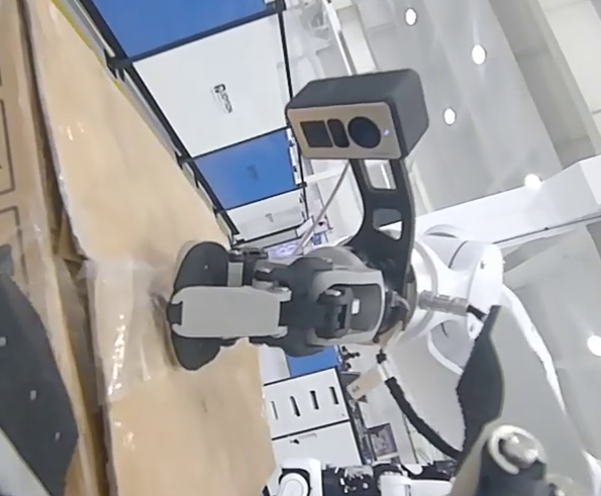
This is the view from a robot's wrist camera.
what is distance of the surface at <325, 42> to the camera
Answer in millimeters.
7988mm

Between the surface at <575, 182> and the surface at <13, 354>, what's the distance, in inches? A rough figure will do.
301in

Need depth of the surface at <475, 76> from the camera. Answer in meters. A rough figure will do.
8.36m

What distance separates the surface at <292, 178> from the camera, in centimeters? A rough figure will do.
505cm

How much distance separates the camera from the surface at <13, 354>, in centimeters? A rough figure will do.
9cm

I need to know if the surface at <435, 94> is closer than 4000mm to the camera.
No

